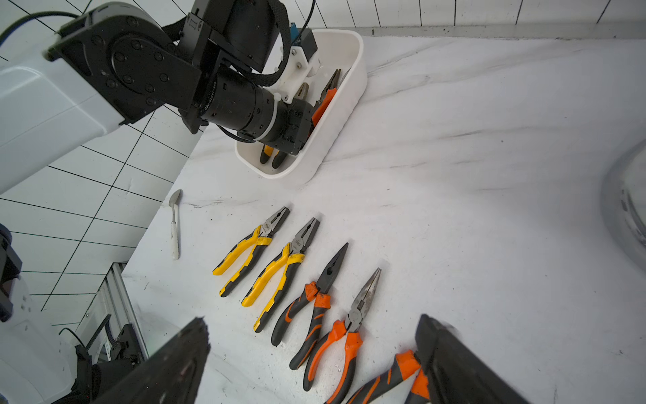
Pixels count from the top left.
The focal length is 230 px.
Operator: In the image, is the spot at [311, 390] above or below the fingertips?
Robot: In the image, the spot at [311, 390] is below the fingertips.
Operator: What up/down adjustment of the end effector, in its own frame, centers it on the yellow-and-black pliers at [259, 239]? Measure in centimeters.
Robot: It's 13.0cm down.
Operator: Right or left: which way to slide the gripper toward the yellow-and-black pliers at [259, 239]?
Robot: Left!
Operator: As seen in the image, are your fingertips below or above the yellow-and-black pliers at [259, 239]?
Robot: In the image, the fingertips are below the yellow-and-black pliers at [259, 239].
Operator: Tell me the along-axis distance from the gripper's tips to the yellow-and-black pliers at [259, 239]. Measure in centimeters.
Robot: Around 24.6cm to go.
